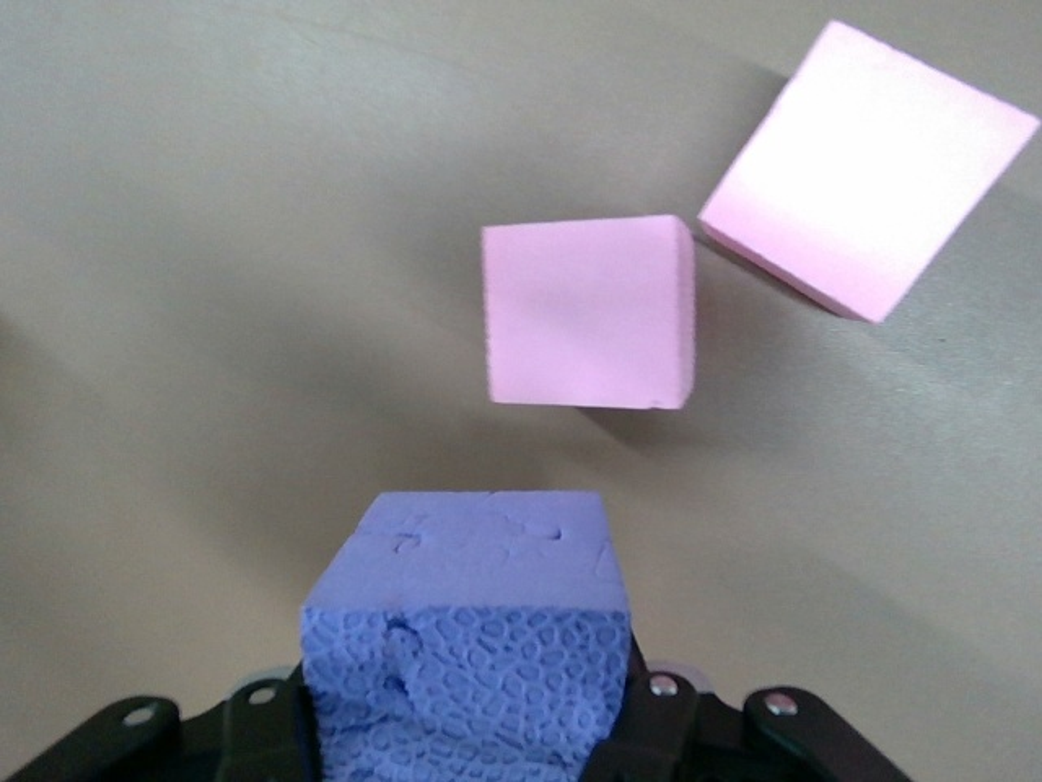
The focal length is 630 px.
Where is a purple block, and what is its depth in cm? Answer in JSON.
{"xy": [588, 297], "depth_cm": 19.6}
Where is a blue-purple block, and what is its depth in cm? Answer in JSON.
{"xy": [464, 626], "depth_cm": 11.3}
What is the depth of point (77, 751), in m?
0.096
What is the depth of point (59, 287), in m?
0.348
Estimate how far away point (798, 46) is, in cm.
22.2
